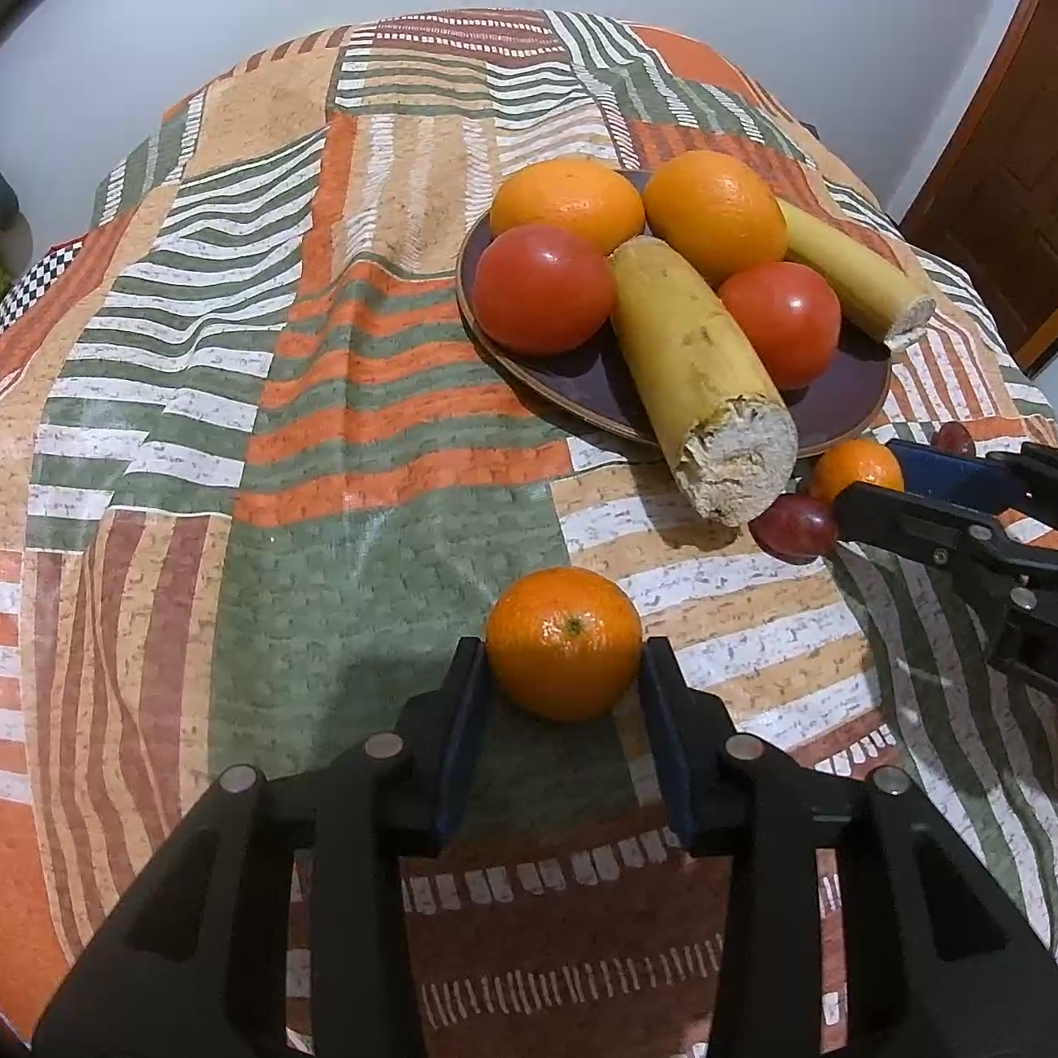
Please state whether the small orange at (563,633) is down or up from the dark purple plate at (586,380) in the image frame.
Down.
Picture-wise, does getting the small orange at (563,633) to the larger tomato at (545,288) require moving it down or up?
Up.
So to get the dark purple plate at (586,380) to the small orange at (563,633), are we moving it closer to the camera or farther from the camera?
Closer.
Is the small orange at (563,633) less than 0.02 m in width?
No.
